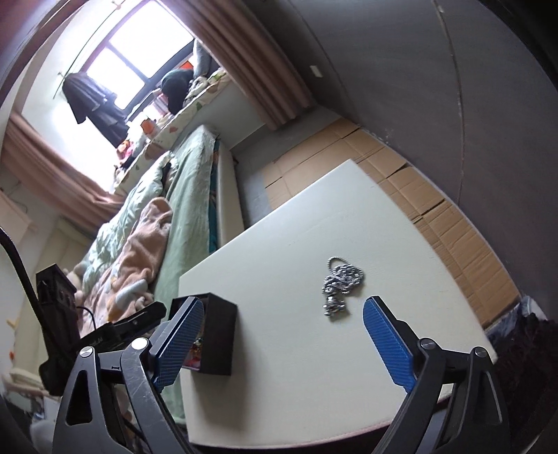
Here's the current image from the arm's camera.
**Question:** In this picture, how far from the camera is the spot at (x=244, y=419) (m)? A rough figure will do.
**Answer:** Roughly 0.20 meters.

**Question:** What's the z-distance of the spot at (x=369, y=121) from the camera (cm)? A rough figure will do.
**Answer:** Around 87 centimeters.

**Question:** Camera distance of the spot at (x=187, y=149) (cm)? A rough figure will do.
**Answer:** 107 centimeters or so.

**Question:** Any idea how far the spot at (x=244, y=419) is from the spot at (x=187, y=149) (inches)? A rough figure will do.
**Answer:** 49 inches

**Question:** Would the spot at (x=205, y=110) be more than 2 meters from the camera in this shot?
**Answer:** Nope

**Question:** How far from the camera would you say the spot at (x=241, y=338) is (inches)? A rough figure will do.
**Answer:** Estimated at 11 inches.

